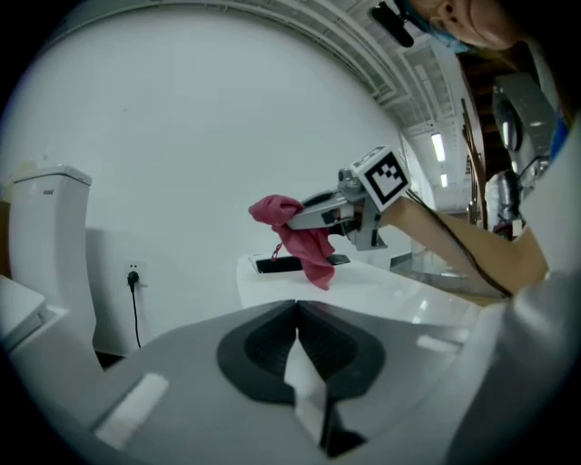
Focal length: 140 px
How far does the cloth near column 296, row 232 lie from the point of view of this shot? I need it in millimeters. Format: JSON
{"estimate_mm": 235}
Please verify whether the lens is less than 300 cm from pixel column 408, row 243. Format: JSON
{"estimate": true}
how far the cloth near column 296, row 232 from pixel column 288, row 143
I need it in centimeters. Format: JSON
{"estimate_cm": 57.5}
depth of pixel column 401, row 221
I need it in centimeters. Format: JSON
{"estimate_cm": 18.2}
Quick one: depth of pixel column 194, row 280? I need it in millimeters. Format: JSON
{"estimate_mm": 400}
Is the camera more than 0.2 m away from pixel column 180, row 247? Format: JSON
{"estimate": true}
